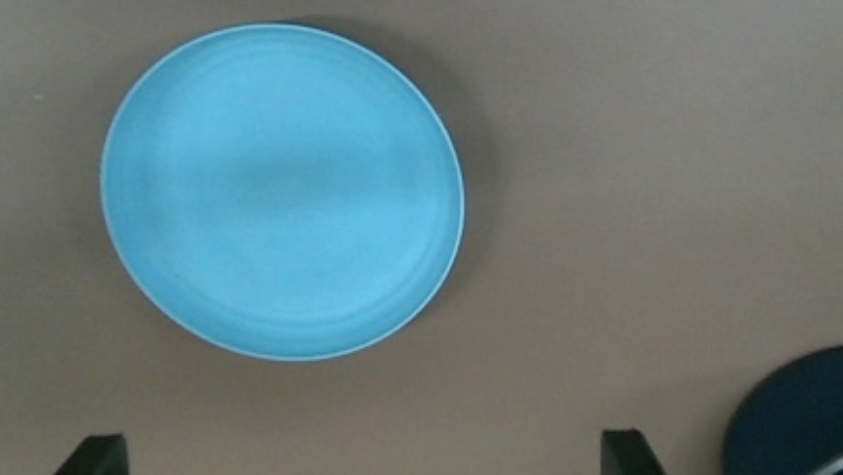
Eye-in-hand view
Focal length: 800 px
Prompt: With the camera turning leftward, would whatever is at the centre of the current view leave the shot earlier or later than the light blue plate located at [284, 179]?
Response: earlier

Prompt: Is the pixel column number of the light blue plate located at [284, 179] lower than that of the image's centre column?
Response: yes

